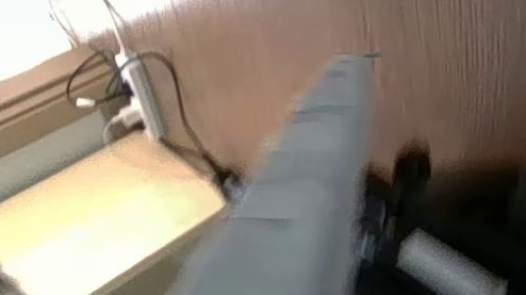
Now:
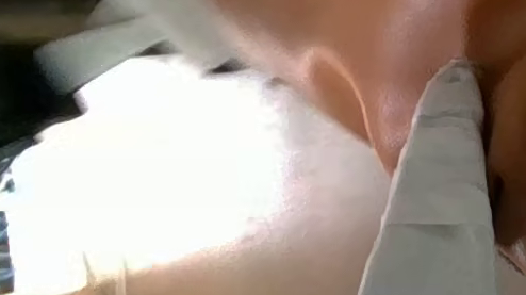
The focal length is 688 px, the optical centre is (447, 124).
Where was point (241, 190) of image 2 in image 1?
out of view
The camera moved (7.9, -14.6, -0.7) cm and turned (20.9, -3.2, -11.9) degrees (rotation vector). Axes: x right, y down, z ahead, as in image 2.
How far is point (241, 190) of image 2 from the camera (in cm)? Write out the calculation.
In image 1: out of view, so can't triangulate
Estimated depth ≈ 79.2 cm
